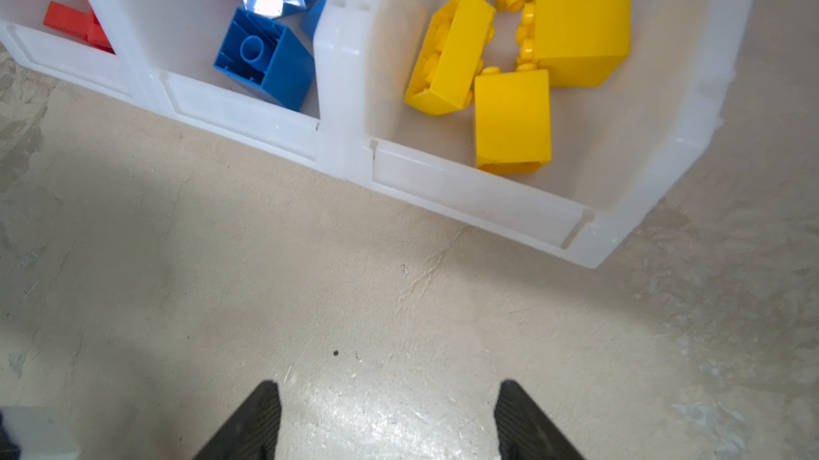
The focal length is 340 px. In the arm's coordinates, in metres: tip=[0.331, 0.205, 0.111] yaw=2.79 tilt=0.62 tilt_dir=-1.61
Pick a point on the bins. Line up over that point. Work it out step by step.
Bins: pixel (475, 200)
Spot straight below the gripper: (423, 330)
Error right in the picture ≈ 0.029 m
Error up in the picture ≈ 0.062 m
Picture right, in the arm's axes = (cos(yaw), sin(yaw)) = (cos(2.79), sin(2.79)) = (-0.939, 0.344)
Picture up, in the arm's axes = (-sin(yaw), cos(yaw)) = (-0.344, -0.939)
Move = error right × picture right + error up × picture up = 0.029 × (-0.939, 0.344) + 0.062 × (-0.344, -0.939) = (-0.049, -0.048) m
New position = tip + move = (0.331, 0.205) + (-0.049, -0.048) = (0.282, 0.157) m
Distance to move = √((-0.049)² + (-0.048)²) = 0.069 m
Lined up to begin with (within 0.02 m)? 0.069 ≥ 0.02, so no
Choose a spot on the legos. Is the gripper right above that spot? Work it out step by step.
Legos: pixel (584, 32)
Spot straight below the gripper: (423, 330)
Error right in the picture ≈ 0.079 m
Error up in the picture ≈ 0.131 m
Picture right, in the arm's axes = (cos(yaw), sin(yaw)) = (cos(2.79), sin(2.79)) = (-0.939, 0.344)
Picture up, in the arm's axes = (-sin(yaw), cos(yaw)) = (-0.344, -0.939)
Move = error right × picture right + error up × picture up = 0.079 × (-0.939, 0.344) + 0.131 × (-0.344, -0.939) = (-0.119, -0.096) m
New position = tip + move = (0.331, 0.205) + (-0.119, -0.096) = (0.212, 0.109) m
Distance to move = √((-0.119)² + (-0.096)²) = 0.153 m
Lined up (within 0.02 m)? 0.153 ≥ 0.02, so no
